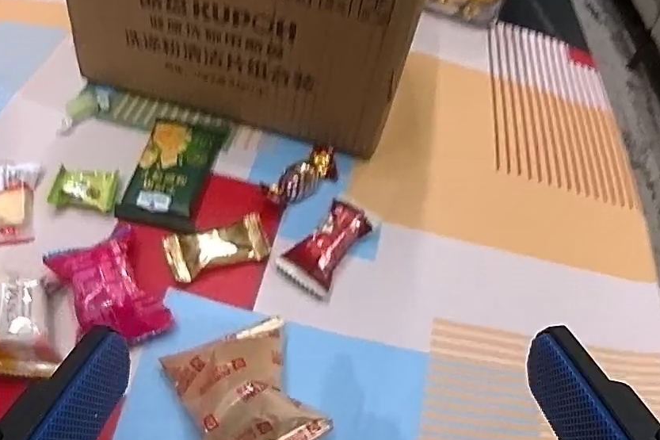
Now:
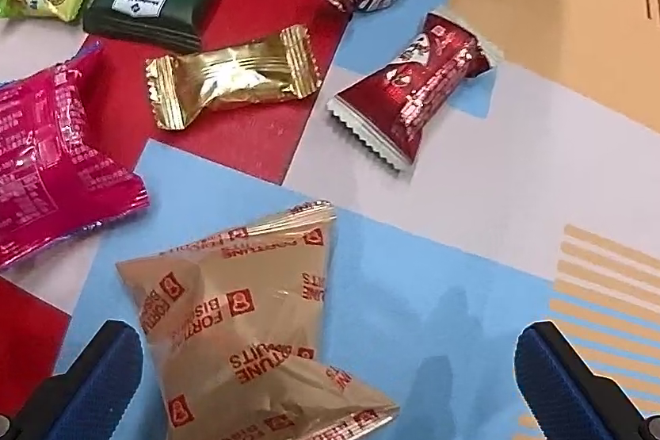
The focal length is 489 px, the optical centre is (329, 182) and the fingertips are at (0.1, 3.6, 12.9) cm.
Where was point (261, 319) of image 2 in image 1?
[250, 372]
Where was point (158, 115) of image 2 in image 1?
[173, 272]
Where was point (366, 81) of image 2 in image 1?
[297, 246]
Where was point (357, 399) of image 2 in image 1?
[307, 413]
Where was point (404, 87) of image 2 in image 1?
[319, 248]
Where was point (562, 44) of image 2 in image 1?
[427, 204]
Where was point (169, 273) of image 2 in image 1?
[195, 356]
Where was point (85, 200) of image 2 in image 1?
[139, 322]
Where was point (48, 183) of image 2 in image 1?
[116, 311]
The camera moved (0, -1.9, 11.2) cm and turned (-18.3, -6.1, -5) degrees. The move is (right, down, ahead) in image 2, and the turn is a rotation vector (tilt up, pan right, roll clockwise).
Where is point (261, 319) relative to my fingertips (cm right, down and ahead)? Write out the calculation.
In image 1: (250, 372)
Lens distortion: too large to triangulate
Depth ≈ 11.1 cm
Right of the camera = (x − centre x) × depth / focal length = (261 − 329) × 11.1 / 489 = -1.5 cm
Down from the camera = (y − centre y) × depth / focal length = (319 − 182) × 11.1 / 489 = 3.1 cm
From the fingertips = (right, down, depth) − fingertips = (-1.5, 3.1, 11.1) − (0.1, 3.6, 12.9) = (-1.6, -0.5, -1.8) cm
If I closed now, would that point be between the fingertips? yes
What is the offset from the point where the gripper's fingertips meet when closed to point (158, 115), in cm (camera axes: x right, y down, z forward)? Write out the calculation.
In image 1: (173, 272)
Lens distortion: small
Without the rotation = (173, 272) rotated by (18.3, 6.1, 5) degrees = (229, 103)
Disparity in x = 229 − 158 = 71 px
Pixels from centre = 229 − 329 = -100 px
Depth = (focal length × move right − pixels from centre × move ahead) / disparity = (489 × 0 − (-100) × 11.2) / 71 = (0 − (-1120)) / 71 = 1120 / 71 = 15.8 cm
Right of the camera ≈ -5.8 cm
Down from the camera ≈ -2.3 cm
From the fingertips = (right, down, depth) − fingertips = (-5.8, -2.3, 15.8) − (0.1, 3.6, 12.9) = (-5.9, -5.9, 2.9) cm
If I closed now, would that point be between the fingertips? no
